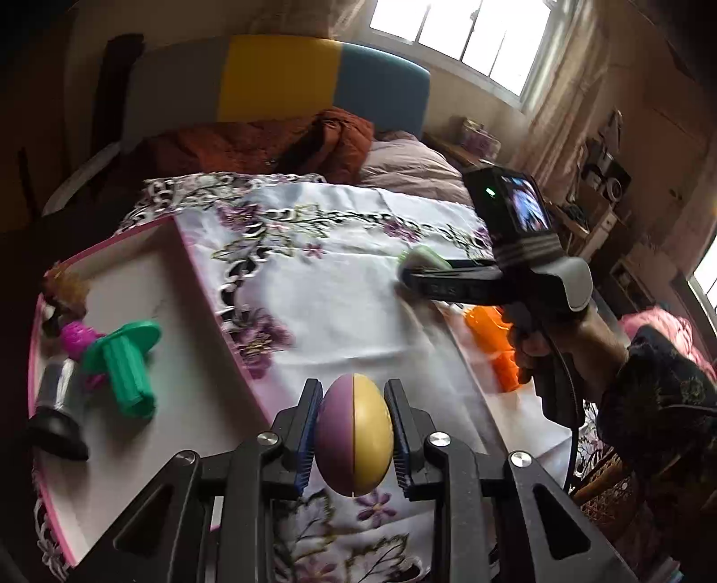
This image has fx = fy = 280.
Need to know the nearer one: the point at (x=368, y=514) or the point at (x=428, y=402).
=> point at (x=368, y=514)
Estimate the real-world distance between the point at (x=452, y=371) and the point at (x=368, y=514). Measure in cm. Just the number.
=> 15.4
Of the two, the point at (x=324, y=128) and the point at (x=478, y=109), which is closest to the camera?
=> point at (x=324, y=128)
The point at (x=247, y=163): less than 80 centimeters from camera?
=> Yes
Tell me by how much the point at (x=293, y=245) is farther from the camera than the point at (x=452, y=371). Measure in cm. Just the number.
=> 6.0
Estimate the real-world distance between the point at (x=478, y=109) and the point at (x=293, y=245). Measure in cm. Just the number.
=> 152.6
